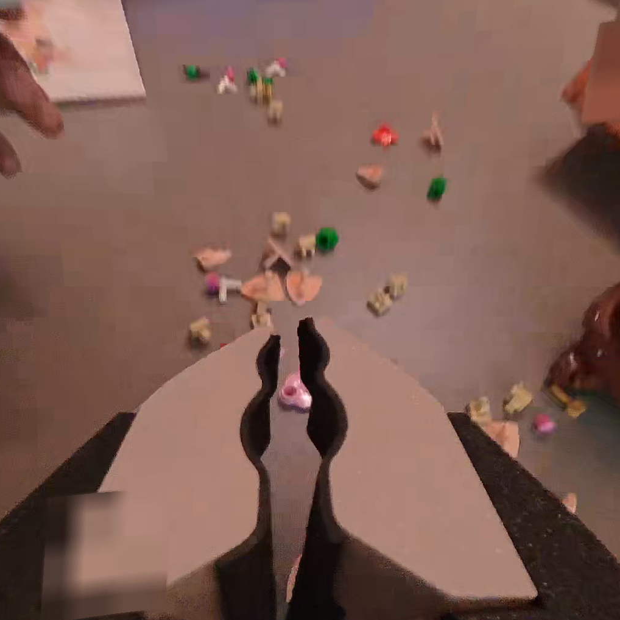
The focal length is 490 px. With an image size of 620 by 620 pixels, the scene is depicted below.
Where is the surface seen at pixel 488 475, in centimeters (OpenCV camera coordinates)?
(3.0, 2.8, 7.9)

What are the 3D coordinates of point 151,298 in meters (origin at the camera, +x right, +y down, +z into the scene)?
(-0.069, -0.003, 0.213)

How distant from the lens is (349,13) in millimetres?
415

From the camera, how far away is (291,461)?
172 mm

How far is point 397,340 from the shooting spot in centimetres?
21.3

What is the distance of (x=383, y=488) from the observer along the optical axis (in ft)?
0.25

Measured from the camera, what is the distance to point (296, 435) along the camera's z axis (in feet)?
0.58

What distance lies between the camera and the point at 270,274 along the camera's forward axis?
22.7cm

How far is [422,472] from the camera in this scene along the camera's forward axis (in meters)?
0.08

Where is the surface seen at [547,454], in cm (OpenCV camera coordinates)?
(9.1, 5.7, 18.4)

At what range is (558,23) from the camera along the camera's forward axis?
0.44 metres

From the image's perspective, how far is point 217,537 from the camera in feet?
0.22
